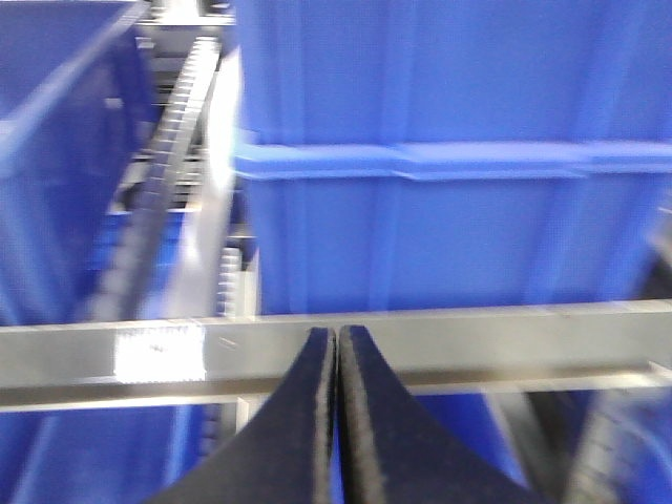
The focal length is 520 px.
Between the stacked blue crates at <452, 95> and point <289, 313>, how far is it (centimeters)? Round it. Roughly 23 centimeters.
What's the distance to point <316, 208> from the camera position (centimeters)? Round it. Roughly 39 centimeters.
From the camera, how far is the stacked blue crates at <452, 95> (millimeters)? Roughly 363 millimeters.
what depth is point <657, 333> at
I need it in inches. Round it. Roughly 19 inches.
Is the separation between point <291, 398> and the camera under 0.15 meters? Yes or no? Yes.
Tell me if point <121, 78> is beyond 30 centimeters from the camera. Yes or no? Yes.
